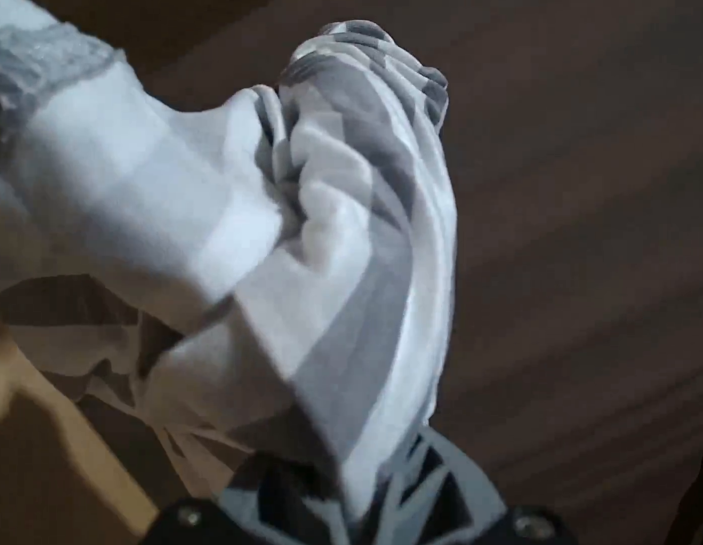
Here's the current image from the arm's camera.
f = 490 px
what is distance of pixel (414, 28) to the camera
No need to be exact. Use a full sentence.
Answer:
Along the camera's viewing axis, pixel (414, 28) is 75 centimetres out.
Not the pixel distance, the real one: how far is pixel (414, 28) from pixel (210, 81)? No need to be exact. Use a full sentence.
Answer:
The distance of pixel (414, 28) from pixel (210, 81) is about 34 centimetres.
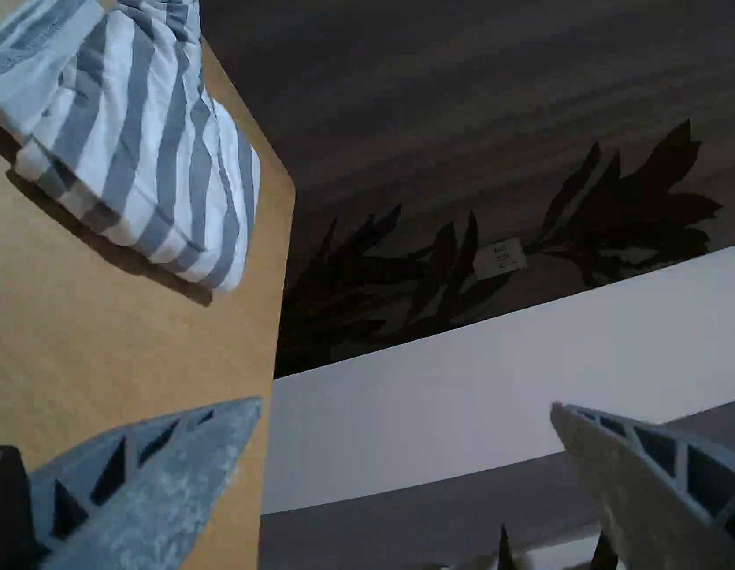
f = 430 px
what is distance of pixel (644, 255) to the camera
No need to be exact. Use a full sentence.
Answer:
Along the camera's viewing axis, pixel (644, 255) is 99 centimetres out.
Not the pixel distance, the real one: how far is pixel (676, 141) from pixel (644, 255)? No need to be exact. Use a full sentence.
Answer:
The distance of pixel (676, 141) from pixel (644, 255) is about 28 centimetres.
